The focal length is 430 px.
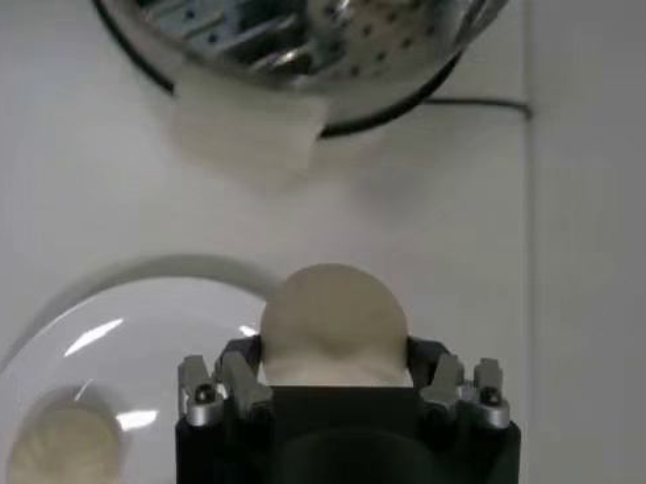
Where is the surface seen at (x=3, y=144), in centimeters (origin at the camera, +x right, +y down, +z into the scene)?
(-32.1, -9.8, 42.1)

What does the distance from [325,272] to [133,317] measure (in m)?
0.252

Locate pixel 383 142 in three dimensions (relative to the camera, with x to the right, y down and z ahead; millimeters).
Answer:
(70, -116, 506)

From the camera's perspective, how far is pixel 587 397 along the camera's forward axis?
507 millimetres

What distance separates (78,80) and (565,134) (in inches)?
23.01

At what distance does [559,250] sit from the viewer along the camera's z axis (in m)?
0.532

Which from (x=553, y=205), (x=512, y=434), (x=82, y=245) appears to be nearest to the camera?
(x=512, y=434)

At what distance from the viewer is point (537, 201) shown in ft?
1.761

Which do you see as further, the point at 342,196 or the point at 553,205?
the point at 553,205

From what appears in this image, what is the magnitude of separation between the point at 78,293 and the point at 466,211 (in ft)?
1.408

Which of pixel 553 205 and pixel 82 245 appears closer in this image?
pixel 82 245

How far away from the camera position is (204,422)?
0.140m

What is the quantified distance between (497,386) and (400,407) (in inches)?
1.51

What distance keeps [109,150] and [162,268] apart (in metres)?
0.136

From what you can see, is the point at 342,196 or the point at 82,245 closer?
the point at 82,245

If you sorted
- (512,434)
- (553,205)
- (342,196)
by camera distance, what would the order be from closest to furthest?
(512,434)
(342,196)
(553,205)

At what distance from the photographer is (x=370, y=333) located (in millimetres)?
226

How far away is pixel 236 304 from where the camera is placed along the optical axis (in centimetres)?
42.8

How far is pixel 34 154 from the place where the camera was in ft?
1.394

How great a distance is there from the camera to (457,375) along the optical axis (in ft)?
0.569

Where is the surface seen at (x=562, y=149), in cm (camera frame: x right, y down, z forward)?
(30.7, -11.9, 55.8)

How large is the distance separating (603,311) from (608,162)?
19.6 centimetres

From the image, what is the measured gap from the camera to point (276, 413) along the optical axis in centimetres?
14.9
